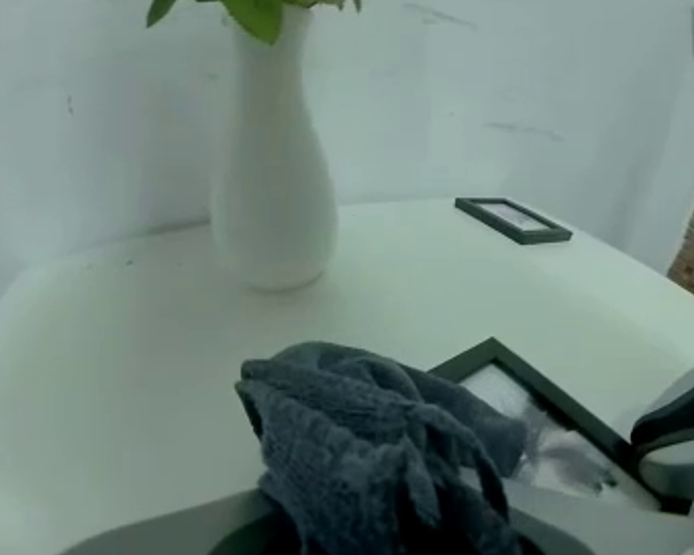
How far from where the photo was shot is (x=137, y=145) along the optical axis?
31.5cm

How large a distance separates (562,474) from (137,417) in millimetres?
221

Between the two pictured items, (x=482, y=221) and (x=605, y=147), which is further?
(x=605, y=147)

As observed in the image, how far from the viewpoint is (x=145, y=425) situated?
0.141 m

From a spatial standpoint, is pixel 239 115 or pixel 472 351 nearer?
pixel 472 351

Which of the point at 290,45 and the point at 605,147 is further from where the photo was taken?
the point at 605,147

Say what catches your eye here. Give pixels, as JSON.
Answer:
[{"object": "bunched dark blue cloth", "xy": [374, 462]}]

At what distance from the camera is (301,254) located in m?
0.238

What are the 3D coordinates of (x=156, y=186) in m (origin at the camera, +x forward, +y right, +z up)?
(0.341, -0.226, 0.111)

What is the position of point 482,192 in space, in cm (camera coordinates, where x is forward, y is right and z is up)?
(55.6, 25.7, 17.0)

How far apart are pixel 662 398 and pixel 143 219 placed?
0.495 m

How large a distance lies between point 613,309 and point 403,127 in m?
0.369

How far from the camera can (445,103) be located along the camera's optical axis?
1.466 feet

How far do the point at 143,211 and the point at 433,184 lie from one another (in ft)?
1.392

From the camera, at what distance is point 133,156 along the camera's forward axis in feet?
1.042

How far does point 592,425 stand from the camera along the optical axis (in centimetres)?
12.0

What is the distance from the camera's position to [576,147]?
24.43 inches

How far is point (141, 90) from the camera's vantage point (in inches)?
11.50
